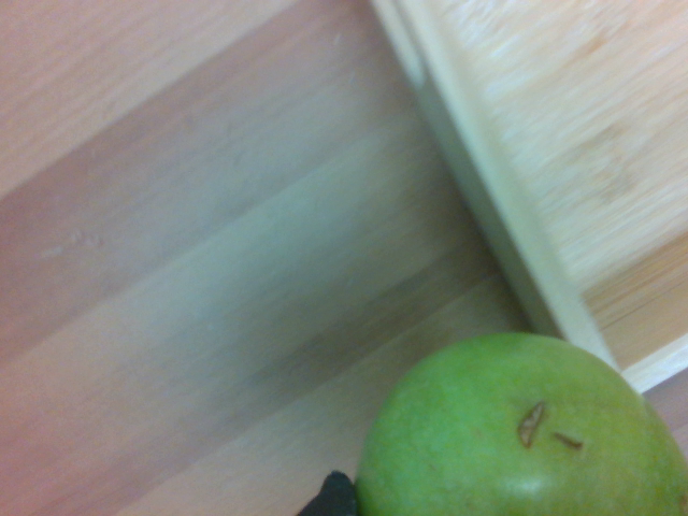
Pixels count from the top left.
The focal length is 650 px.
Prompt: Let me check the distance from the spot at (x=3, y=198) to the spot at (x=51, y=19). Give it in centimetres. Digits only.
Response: 4.8

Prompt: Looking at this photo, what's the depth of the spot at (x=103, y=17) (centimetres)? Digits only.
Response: 16.8

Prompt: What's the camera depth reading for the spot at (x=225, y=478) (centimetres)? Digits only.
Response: 18.3

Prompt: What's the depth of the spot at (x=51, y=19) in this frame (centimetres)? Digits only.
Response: 16.8

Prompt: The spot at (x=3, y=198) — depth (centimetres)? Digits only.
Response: 17.2

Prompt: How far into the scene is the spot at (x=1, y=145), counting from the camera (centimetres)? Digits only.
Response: 17.1

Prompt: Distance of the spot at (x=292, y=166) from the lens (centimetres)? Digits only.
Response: 17.4

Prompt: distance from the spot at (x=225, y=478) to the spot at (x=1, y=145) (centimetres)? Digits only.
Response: 10.7

